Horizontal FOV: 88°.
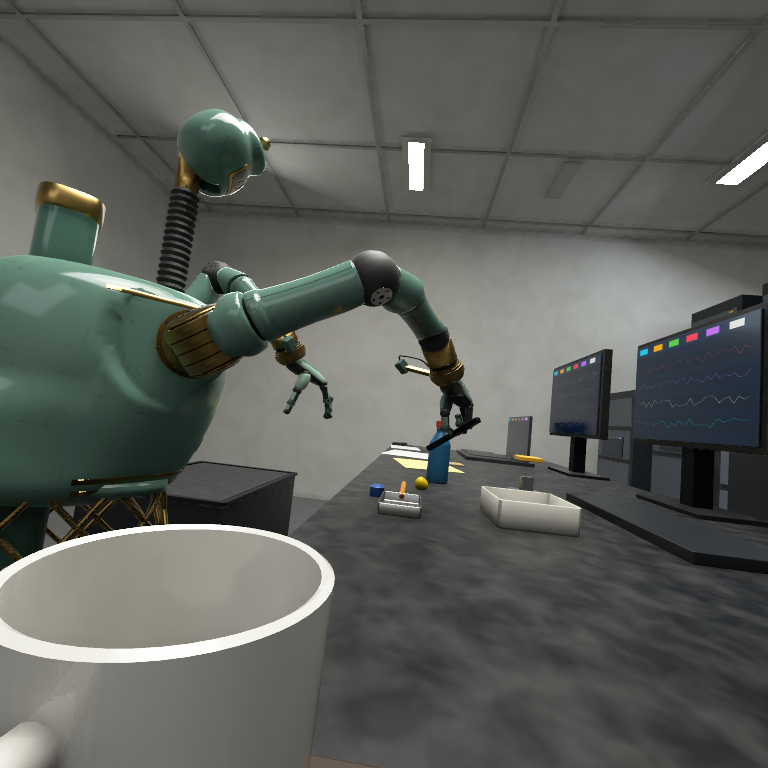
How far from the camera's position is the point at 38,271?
46.7 cm

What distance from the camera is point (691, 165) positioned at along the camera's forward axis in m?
2.959

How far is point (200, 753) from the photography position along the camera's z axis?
8.0 cm

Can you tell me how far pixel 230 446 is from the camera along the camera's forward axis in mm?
4224

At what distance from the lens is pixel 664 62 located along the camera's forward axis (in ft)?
7.196

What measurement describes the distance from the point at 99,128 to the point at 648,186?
4514 mm

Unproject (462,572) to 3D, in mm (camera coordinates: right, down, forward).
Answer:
(82, 197, 416)

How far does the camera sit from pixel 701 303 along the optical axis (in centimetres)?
396.6

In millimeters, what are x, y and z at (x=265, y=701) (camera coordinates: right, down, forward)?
(-27, 72, 90)

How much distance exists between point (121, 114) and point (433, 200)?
8.588ft

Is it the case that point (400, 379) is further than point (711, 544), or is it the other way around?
point (400, 379)

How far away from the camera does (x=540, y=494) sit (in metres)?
0.744

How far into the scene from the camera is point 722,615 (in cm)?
37.7

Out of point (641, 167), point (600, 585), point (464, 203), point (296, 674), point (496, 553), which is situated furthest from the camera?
point (464, 203)

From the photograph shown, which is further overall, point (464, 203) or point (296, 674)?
point (464, 203)

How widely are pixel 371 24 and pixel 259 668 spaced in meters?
2.865

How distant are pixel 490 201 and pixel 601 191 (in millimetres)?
915

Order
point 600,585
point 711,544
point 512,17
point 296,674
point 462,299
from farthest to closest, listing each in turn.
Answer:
1. point 462,299
2. point 512,17
3. point 711,544
4. point 600,585
5. point 296,674

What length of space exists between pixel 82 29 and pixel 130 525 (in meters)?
2.888

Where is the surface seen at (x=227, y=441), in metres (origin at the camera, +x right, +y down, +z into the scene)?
(-1.663, 0.611, 4.232)

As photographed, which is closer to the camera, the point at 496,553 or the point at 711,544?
the point at 496,553

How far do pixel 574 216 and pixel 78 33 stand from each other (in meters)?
3.957

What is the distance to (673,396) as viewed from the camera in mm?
1098
